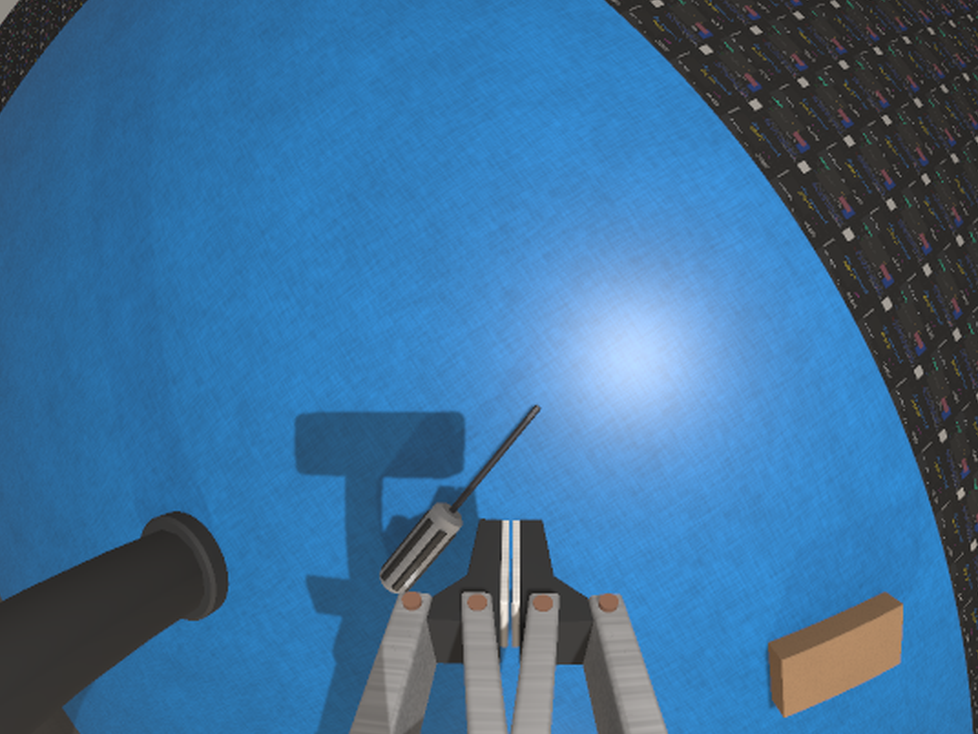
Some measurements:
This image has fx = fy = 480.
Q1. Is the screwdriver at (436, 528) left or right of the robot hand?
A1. left

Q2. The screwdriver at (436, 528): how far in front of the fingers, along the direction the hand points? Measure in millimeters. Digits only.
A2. 105

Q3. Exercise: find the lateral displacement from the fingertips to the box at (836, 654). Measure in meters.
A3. right 0.225

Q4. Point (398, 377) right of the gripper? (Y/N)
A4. N

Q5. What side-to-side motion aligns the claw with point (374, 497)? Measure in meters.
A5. left 0.090

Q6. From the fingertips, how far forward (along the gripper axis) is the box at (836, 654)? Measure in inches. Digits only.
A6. 1.3

